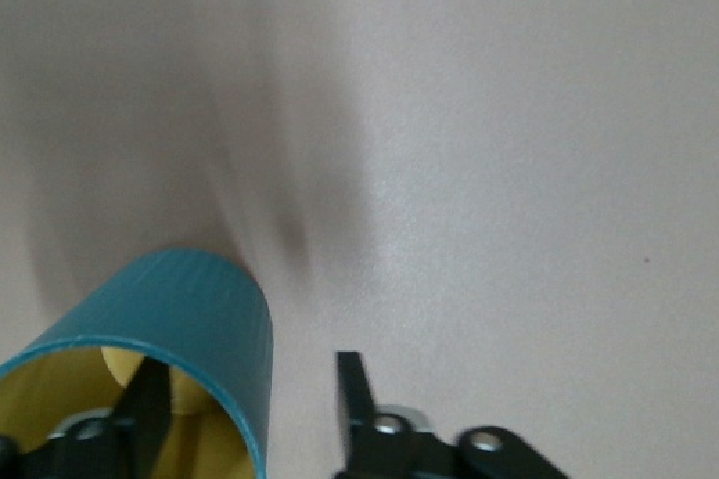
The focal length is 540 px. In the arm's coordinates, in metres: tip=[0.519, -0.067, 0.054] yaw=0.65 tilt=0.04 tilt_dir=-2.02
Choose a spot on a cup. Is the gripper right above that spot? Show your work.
Cup: at (194, 314)
Where the gripper would land: (252, 379)
Offset right in the picture: about -0.015 m
Offset up in the picture: about 0.024 m
Picture right, in the arm's axes = (cos(yaw), sin(yaw)) = (cos(0.65), sin(0.65)) = (0.796, 0.605)
Picture up, in the arm's axes = (-sin(yaw), cos(yaw)) = (-0.605, 0.796)
Move = offset right * picture right + offset up * picture up = -0.015 * (0.796, 0.605) + 0.024 * (-0.605, 0.796) = (-0.026, 0.010) m
New position = tip + move = (0.519, -0.067) + (-0.026, 0.010) = (0.493, -0.057) m
Length of the move = sqrt((-0.026)^2 + 0.010^2) = 0.028 m
Lined up (within 0.02 m)? 0.028 >= 0.02, so no
